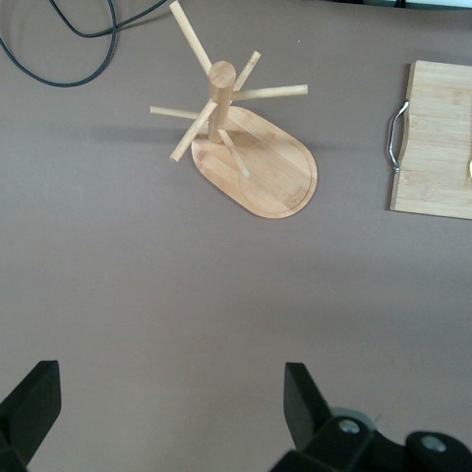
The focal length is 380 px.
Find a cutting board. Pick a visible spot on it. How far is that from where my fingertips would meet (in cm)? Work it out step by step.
Where the fingertips would meet: at (171, 384), depth ≈ 16.4 cm
Cutting board: at (432, 184), depth ≈ 61.4 cm
Forward = object depth − fingertip depth = 61.4 − 16.4 = 45.0 cm
Right of the fingertips ≈ 39.4 cm
Down from the fingertips ≈ -15.3 cm
Distance = √(forward² + right² + down²) = √(45.0² + 39.4² + (-15.3)²) = 61.7 cm
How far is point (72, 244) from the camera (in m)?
0.649
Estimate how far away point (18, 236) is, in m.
0.650
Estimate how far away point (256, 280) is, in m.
0.647
